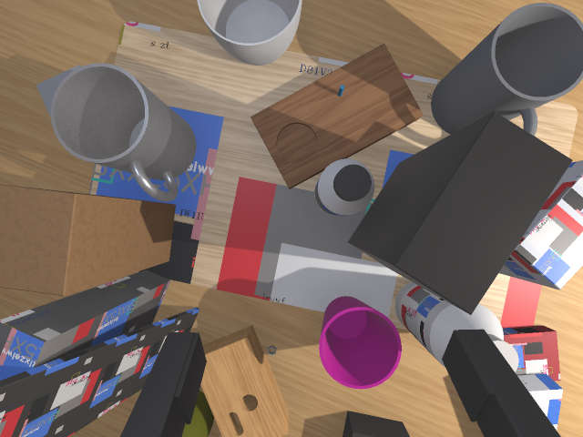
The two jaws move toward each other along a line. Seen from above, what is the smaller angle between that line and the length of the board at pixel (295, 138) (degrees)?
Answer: About 28 deg.
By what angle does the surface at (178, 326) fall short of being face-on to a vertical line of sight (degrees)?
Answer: About 77 deg.
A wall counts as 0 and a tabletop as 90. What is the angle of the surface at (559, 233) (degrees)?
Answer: About 90 deg.
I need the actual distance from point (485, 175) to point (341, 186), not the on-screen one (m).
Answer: About 0.100 metres.
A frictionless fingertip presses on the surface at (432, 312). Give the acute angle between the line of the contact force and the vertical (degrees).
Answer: About 89 deg.
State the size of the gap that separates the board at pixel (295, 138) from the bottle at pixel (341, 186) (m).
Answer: About 0.005 metres.
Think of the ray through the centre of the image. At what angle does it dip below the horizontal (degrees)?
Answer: About 89 deg.
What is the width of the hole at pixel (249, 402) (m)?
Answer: About 0.018 metres.
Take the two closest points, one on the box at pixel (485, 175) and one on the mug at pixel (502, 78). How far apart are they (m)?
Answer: About 0.044 metres.
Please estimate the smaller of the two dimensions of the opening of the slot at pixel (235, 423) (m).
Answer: About 0.011 metres.
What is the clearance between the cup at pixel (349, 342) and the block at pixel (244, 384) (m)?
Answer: About 0.076 metres.
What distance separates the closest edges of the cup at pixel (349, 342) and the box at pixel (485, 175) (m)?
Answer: About 0.040 metres.
